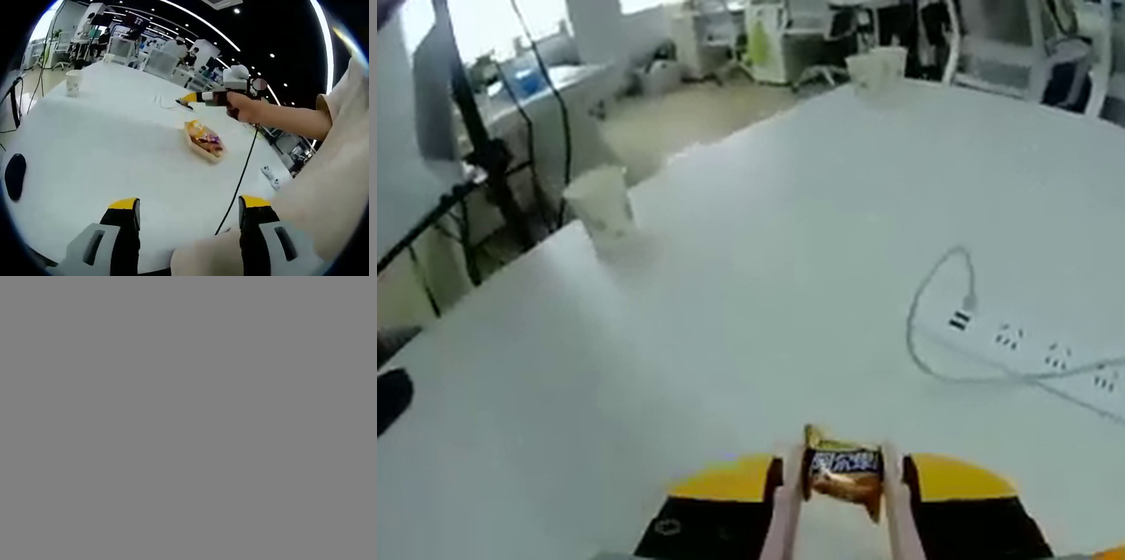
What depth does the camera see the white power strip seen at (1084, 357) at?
~254 millimetres
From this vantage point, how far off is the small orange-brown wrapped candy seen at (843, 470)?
~114 millimetres
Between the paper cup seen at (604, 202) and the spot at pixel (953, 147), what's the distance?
~468 millimetres
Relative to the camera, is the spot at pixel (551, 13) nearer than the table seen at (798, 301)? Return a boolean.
False
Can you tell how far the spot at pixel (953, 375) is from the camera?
~281 millimetres
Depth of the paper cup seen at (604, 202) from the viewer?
~457 millimetres
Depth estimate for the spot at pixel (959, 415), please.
~256 millimetres
